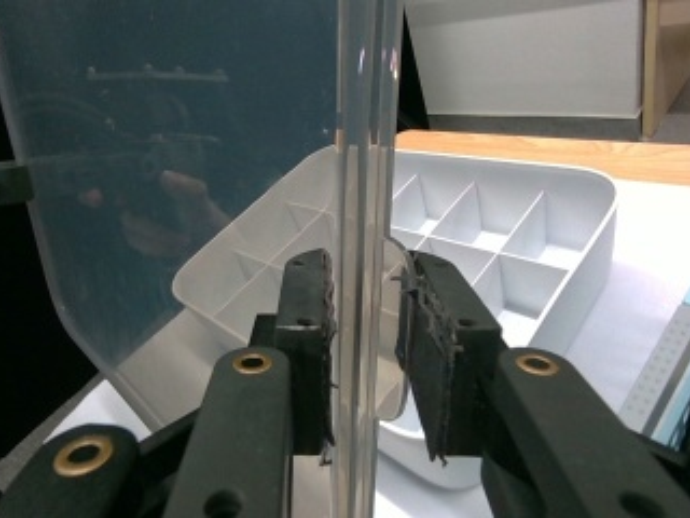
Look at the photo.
In this image, the depth of pixel (x=397, y=171) is roughly 472 millimeters.
Of pixel (x=686, y=167) and pixel (x=678, y=221), the camera is farther from pixel (x=686, y=167).
From the camera's viewpoint, the closer of pixel (x=412, y=225) and pixel (x=54, y=393) is pixel (x=412, y=225).
Pixel (x=488, y=257) is at a depth of 348 millimeters.
The camera is separated from pixel (x=650, y=301) by 335 millimeters.
From pixel (x=650, y=301) to pixel (x=54, y=393) it is 1395 millimeters.
Pixel (x=397, y=171) and pixel (x=686, y=167) sit about 265 millimeters from each other.
distance from pixel (x=678, y=221) to pixel (x=488, y=257) is roughly 164 millimeters
